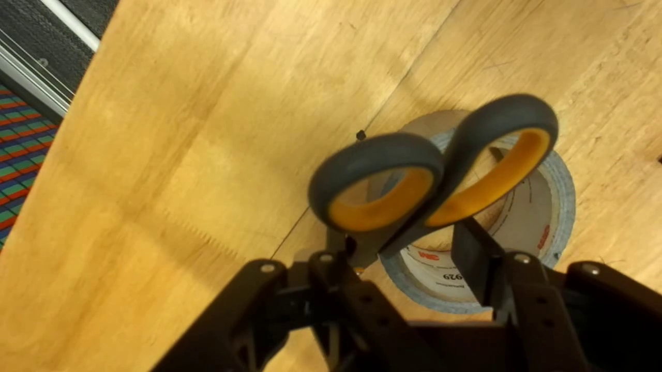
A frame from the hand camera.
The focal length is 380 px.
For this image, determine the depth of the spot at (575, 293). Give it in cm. Around 11.3 centimeters.
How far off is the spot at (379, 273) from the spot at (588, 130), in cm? approx 14.6 centimeters
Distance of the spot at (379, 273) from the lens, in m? 0.241 meters or so.
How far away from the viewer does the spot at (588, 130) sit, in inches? Looks like 8.4 inches.
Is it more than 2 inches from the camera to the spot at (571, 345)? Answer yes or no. Yes.
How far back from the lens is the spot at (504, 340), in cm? It's 8.7 centimeters away.
